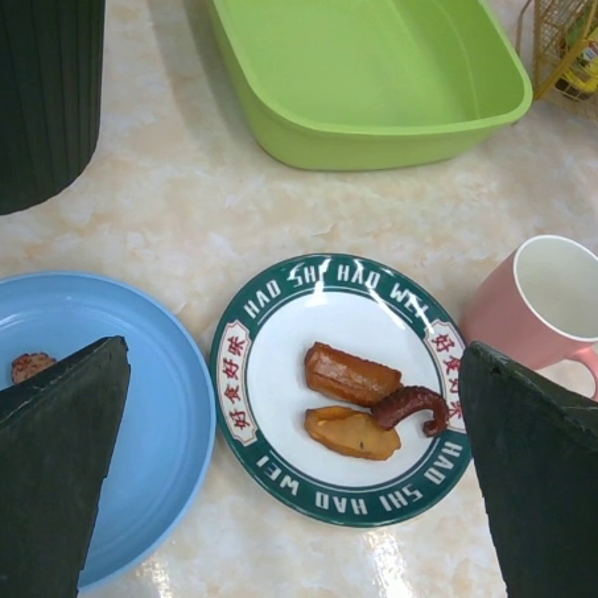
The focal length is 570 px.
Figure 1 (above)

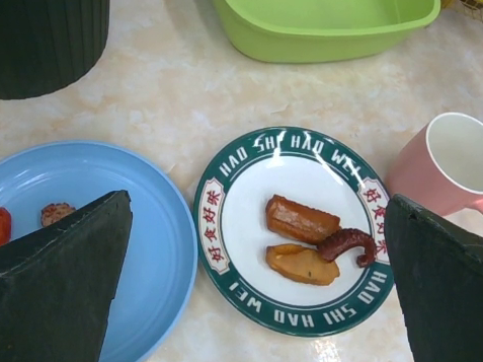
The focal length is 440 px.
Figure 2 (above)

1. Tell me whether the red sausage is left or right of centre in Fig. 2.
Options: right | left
right
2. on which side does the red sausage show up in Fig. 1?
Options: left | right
right
